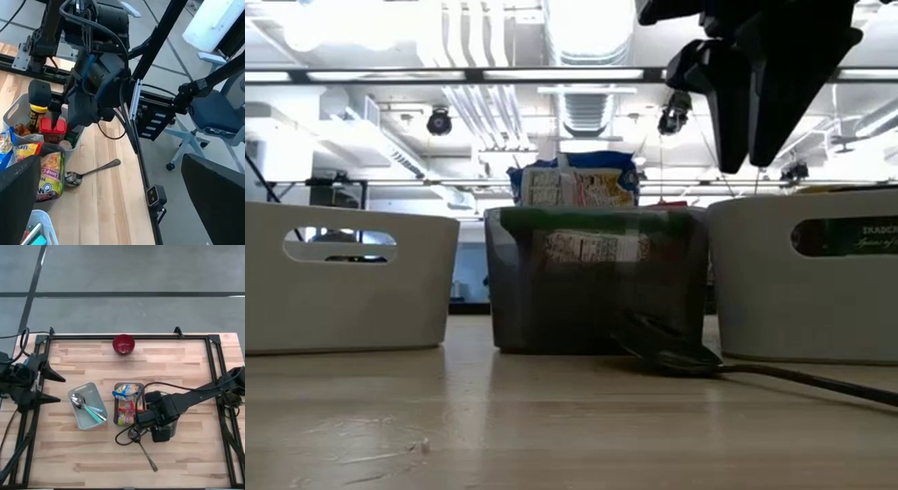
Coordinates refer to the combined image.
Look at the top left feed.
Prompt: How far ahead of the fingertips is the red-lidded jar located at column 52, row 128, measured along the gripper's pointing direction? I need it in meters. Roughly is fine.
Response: 0.39 m.

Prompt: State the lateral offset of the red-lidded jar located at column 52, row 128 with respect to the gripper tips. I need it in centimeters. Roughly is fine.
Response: Left 10 cm.

